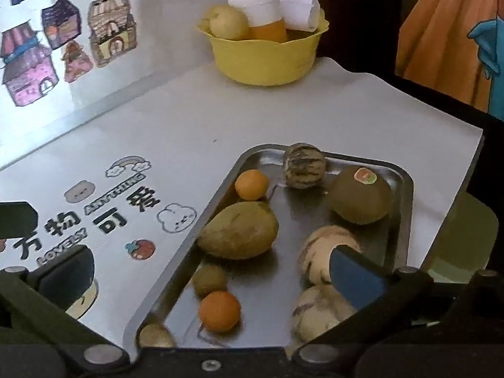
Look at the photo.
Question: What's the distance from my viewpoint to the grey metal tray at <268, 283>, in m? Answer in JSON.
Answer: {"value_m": 0.315}

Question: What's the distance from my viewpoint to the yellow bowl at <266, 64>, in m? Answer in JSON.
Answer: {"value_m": 0.534}

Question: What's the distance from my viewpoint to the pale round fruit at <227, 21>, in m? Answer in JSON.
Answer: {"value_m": 0.496}

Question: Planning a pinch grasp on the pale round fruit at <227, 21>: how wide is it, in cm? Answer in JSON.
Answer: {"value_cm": 5.6}

